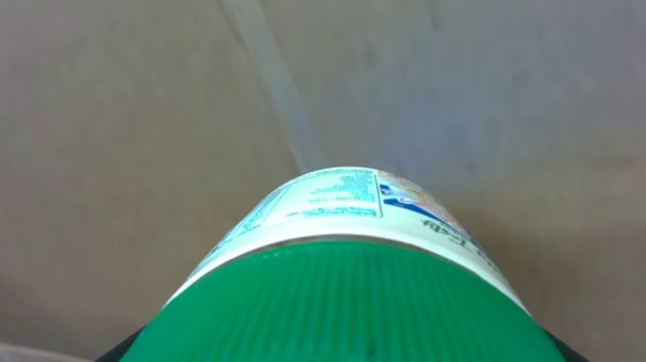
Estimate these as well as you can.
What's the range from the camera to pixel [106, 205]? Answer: about 0.264 meters
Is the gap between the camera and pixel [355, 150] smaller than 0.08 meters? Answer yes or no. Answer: no
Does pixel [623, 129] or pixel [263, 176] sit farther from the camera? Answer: pixel [263, 176]
